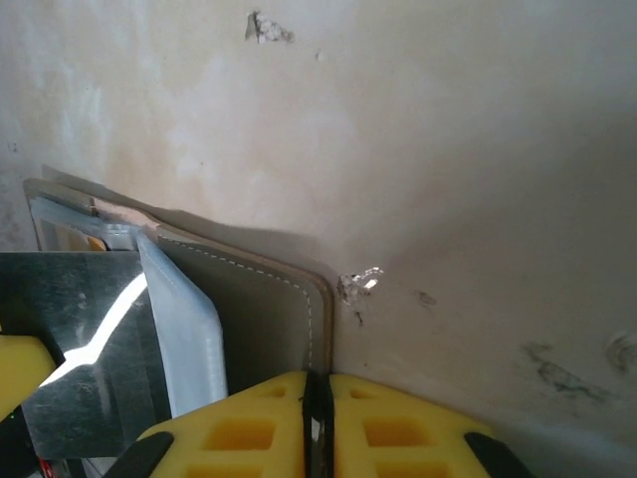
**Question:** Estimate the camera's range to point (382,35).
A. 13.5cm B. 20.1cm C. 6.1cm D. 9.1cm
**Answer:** C. 6.1cm

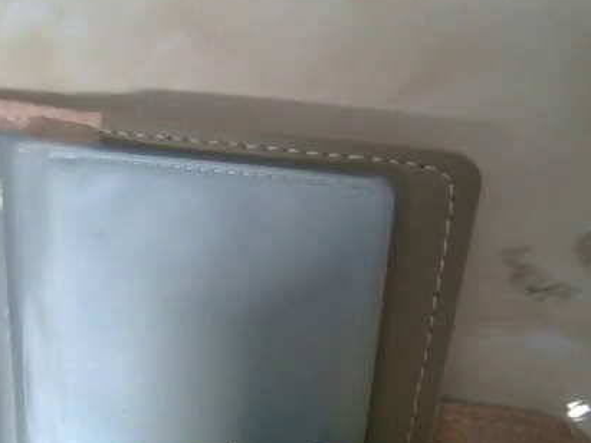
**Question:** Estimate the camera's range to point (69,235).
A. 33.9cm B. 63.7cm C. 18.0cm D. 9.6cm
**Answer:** D. 9.6cm

